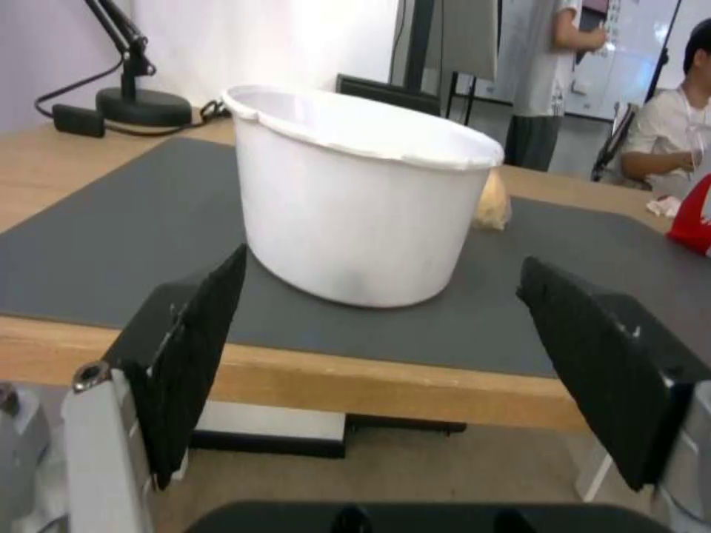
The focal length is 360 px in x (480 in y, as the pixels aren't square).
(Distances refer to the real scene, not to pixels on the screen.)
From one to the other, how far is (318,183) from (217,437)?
1029 mm

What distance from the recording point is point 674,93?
2000mm

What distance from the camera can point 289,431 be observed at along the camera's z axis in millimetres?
1105

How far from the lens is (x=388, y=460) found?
3.832ft

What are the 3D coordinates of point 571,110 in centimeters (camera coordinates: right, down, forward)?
(181.1, -99.9, 299.5)

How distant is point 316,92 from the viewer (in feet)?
1.277

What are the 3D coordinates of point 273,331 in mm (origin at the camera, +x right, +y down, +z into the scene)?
(-51, 29, 225)

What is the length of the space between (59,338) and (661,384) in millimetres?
252

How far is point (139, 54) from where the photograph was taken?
0.586 metres

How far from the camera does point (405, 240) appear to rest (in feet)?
0.771

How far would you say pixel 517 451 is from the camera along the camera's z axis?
1.302 m

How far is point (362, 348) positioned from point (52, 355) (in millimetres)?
172

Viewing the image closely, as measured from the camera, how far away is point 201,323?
96 mm

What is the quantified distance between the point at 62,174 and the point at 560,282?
0.437 m

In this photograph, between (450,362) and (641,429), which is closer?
(641,429)

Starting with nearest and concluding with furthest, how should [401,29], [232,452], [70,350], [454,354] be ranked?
1. [70,350]
2. [454,354]
3. [401,29]
4. [232,452]

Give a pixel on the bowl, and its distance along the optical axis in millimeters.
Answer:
(355, 223), 226 millimeters

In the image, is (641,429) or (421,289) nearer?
(641,429)
